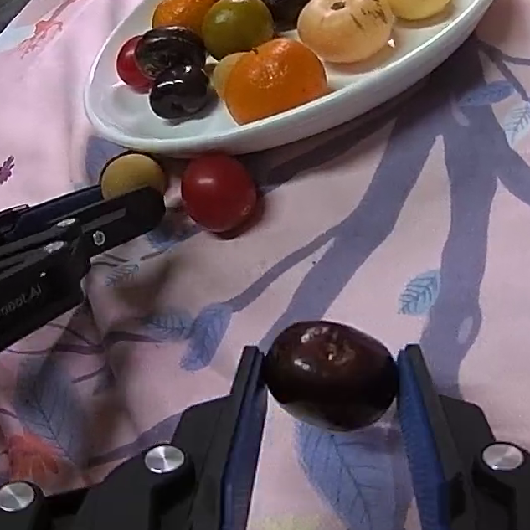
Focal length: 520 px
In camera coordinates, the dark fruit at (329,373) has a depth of eleven centimetres.
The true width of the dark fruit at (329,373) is three centimetres.
